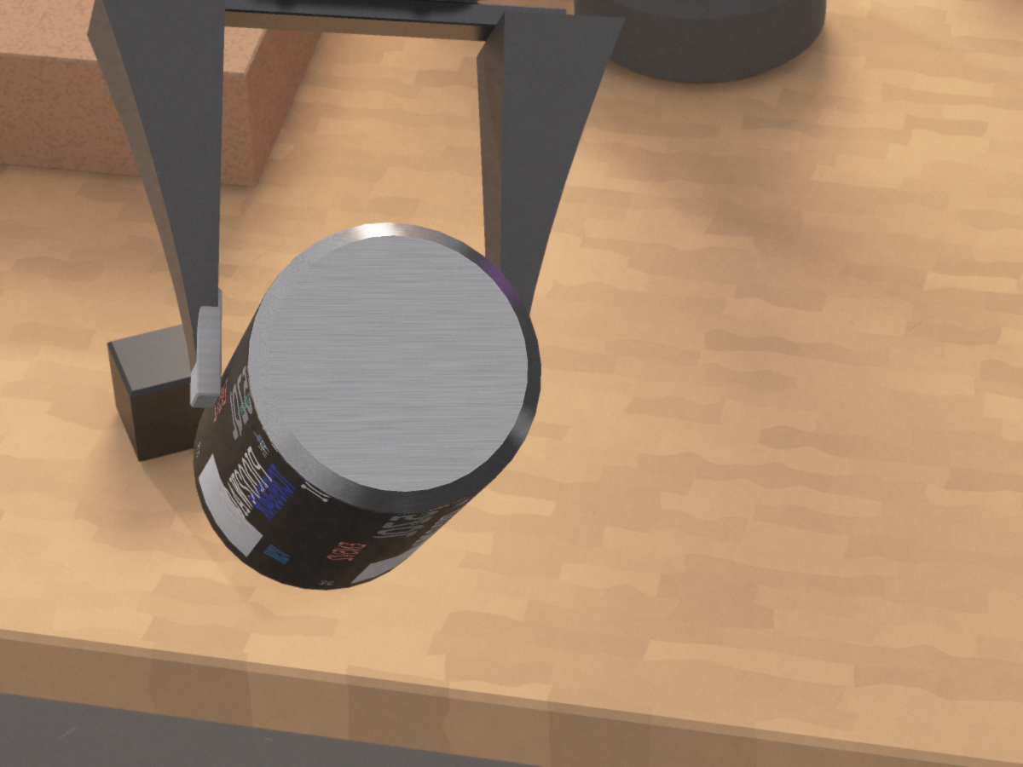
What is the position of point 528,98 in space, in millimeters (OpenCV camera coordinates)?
(4, -69, 729)

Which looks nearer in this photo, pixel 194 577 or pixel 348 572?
pixel 348 572

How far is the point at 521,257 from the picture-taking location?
2.379 feet

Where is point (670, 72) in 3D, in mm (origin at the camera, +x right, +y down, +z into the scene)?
(59, -115, 1107)

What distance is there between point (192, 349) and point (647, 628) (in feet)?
0.764

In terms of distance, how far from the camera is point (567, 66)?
2.399 ft

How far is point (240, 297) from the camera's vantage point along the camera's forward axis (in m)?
1.024

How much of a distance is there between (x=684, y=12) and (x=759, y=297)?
13.2 cm

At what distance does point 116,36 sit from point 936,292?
1.287 feet

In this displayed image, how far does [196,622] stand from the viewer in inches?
35.51

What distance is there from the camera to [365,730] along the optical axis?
0.895m

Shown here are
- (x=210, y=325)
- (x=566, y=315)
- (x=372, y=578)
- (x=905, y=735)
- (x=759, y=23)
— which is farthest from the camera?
(x=759, y=23)

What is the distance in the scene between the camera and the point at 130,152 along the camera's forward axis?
1069 millimetres

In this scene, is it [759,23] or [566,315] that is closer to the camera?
[566,315]

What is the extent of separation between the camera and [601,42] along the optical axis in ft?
2.406

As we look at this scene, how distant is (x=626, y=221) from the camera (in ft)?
3.452

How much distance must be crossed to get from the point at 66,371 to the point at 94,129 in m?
0.111
